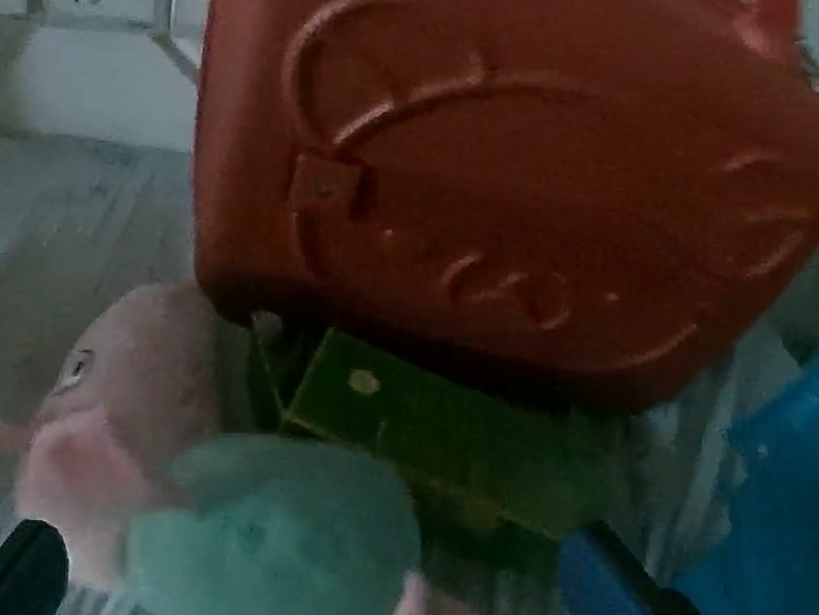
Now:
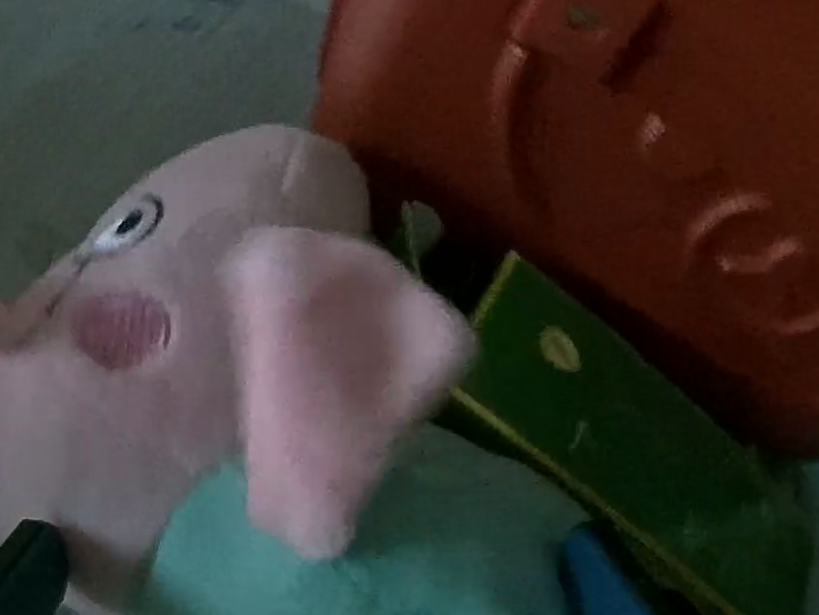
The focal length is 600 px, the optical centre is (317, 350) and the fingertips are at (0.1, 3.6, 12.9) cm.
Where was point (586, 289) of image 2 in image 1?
[389, 332]
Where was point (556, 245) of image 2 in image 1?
[359, 311]
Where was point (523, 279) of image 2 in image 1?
[337, 343]
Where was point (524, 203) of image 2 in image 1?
[333, 290]
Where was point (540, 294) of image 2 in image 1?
[349, 350]
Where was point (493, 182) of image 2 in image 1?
[307, 284]
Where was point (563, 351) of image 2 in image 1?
[366, 382]
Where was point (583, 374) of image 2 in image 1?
[384, 392]
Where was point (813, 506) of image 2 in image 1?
[648, 445]
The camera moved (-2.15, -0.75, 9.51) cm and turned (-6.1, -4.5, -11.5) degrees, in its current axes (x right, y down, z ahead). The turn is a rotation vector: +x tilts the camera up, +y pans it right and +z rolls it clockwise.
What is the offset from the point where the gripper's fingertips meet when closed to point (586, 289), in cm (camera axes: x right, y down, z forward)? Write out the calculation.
Same point in image 1: (389, 332)
Lens distortion: too large to triangulate
Depth by eye ≈ 15.3 cm
Right of the camera ≈ 7.4 cm
Down from the camera ≈ -1.7 cm
From the fingertips = (right, down, depth) - fingertips = (7.4, -1.7, 15.3) - (0.1, 3.6, 12.9) = (7.3, -5.3, 2.4) cm
Would the fingertips close on that exact spot? no
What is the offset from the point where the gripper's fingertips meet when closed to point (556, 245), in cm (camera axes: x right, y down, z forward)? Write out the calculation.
Same point in image 1: (359, 311)
Lens distortion: too large to triangulate
Depth by eye ≈ 14.7 cm
Right of the camera ≈ 6.3 cm
Down from the camera ≈ -2.8 cm
From the fingertips = (right, down, depth) - fingertips = (6.3, -2.8, 14.7) - (0.1, 3.6, 12.9) = (6.2, -6.4, 1.8) cm
Would the fingertips close on that exact spot? no
